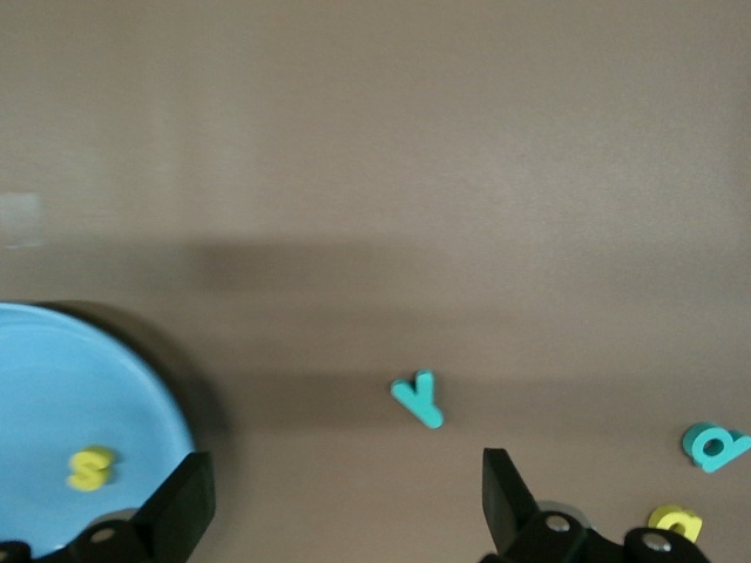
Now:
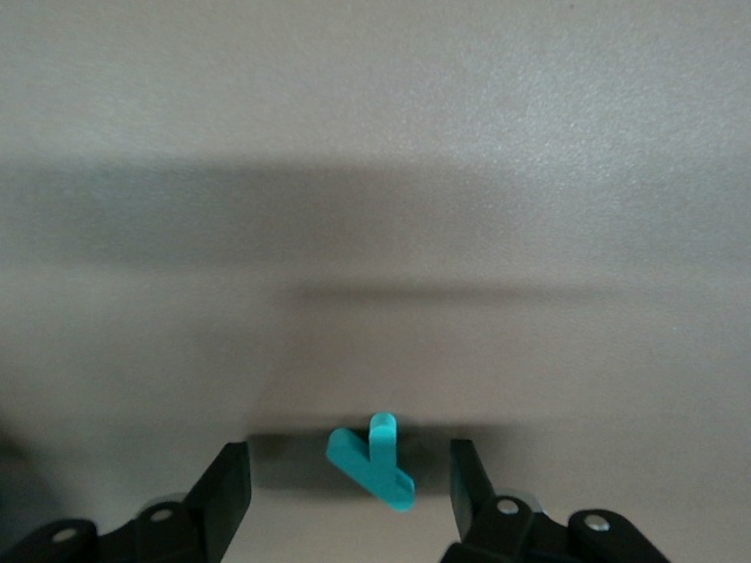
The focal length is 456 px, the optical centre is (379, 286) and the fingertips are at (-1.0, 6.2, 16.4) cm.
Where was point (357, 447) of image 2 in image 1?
[408, 388]
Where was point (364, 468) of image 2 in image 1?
[412, 399]
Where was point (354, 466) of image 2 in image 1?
[407, 399]
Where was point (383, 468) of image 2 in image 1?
[424, 401]
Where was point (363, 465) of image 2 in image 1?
[411, 397]
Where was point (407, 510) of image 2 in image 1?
[437, 427]
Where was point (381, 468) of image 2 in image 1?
[423, 401]
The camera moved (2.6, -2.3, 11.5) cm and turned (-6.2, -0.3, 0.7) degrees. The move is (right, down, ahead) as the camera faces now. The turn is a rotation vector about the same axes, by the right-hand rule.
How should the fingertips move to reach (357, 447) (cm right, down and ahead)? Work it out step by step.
Match in image 1: (408, 388)
Lens distortion: small
Without the rotation = (408, 388) rotated by (6.2, 0.3, -0.7) degrees = (411, 337)
Parallax in y = 337 - 447 = -110 px
Pixels from centre = 337 - 286 = 51 px
Depth = (focal length * move down - pixels from centre * move ahead) / parallax = (456 * (-2.3) - 51 * 11.5) / (-110) = (-1048.8 - 586.5) / (-110) = -1635.3 / (-110) = 14.9 cm
Right of the camera = (x - centre x) * depth / focal length = (357 - 379) * 14.9 / 456 = -0.7 cm
Down from the camera = (y - centre y) * depth / focal length = (447 - 286) * 14.9 / 456 = 5.3 cm
From the fingertips = (right, down, depth) - fingertips = (-0.7, 5.3, 14.9) - (-1.0, 6.2, 16.4) = (0.3, -0.9, -1.5) cm
If I closed now, would that point be between the fingertips? maybe
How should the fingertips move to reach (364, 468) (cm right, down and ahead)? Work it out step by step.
Match in image 1: (412, 399)
Lens distortion: small
Without the rotation = (412, 399) rotated by (6.2, 0.3, -0.7) degrees = (415, 347)
Parallax in y = 347 - 468 = -121 px
Pixels from centre = 347 - 286 = 61 px
Depth = (focal length * move down - pixels from centre * move ahead) / parallax = (456 * (-2.3) - 61 * 11.5) / (-121) = (-1048.8 - 701.5) / (-121) = -1750.3 / (-121) = 14.5 cm
Right of the camera = (x - centre x) * depth / focal length = (364 - 379) * 14.5 / 456 = -0.5 cm
Down from the camera = (y - centre y) * depth / focal length = (468 - 286) * 14.5 / 456 = 5.8 cm
From the fingertips = (right, down, depth) - fingertips = (-0.5, 5.8, 14.5) - (-1.0, 6.2, 16.4) = (0.5, -0.4, -1.9) cm
If I closed now, would that point be between the fingertips? yes
